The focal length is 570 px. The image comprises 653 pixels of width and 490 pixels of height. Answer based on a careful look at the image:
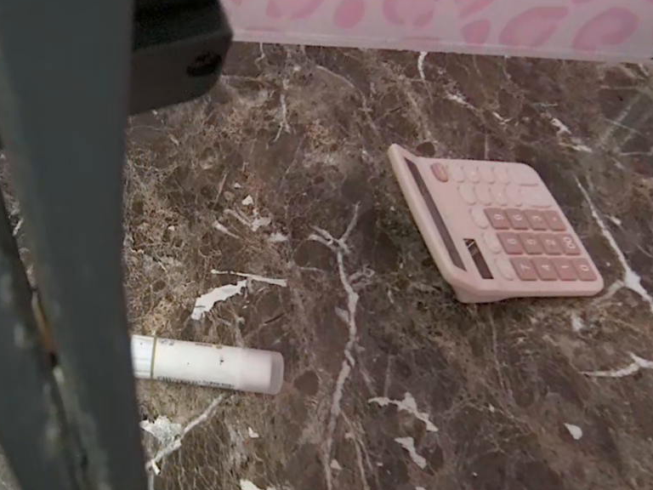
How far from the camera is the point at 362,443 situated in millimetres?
374

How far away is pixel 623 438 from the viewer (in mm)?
435

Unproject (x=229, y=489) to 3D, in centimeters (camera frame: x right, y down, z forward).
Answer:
(-5.7, 13.6, 33.1)

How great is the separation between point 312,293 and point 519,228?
6.51 inches

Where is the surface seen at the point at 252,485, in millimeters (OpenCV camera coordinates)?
(-44, 134, 336)

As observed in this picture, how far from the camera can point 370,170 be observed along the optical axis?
20.45 inches

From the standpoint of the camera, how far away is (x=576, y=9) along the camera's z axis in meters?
0.746

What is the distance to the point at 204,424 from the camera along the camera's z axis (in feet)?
1.142

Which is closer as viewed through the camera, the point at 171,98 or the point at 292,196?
the point at 171,98

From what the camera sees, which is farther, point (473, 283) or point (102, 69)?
point (473, 283)

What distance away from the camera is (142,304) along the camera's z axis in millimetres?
382

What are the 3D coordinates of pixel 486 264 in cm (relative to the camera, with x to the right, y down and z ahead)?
(10.4, 1.5, 45.6)

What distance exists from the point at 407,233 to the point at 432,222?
49mm

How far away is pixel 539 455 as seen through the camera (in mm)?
409

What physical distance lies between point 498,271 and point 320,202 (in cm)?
13.4

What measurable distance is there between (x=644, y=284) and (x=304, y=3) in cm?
40.4

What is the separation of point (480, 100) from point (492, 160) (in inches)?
2.91

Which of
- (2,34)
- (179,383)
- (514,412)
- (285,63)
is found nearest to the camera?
(2,34)

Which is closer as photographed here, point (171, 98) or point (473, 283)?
point (171, 98)

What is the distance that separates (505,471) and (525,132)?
310 mm

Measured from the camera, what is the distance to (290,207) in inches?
18.57

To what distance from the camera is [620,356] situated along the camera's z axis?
475 mm

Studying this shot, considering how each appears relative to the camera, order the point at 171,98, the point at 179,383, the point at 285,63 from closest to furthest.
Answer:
the point at 171,98, the point at 179,383, the point at 285,63
